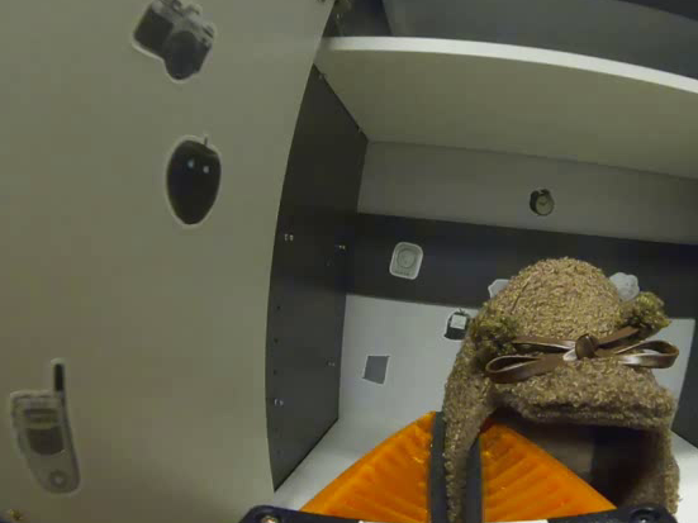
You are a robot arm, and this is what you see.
Distance from camera to the spot at pixel column 388, row 341: does it exceed 90 cm? (Y/N)
=> N
Give an estimate of the distance between the spot at pixel column 640, row 203 and the spot at pixel column 336, row 132.
=> ~38.8 cm
Quick one: depth of the spot at pixel column 640, row 203?
=> It's 41.0 cm away.
Determine whether the spot at pixel column 332, row 440 is positioned farther from the camera than the spot at pixel column 312, row 323. (Y/N)
=> Y
Tell me the distance from the camera to the spot at pixel column 674, row 288.
=> Its depth is about 40.3 cm.
Check which of the spot at pixel column 536, row 204 and the spot at pixel column 336, row 132 is farther from the camera.
=> My answer is the spot at pixel column 536, row 204.
Find the distance between the spot at pixel column 674, row 288 and the spot at pixel column 312, row 323.
=> My estimate is 45.7 cm.
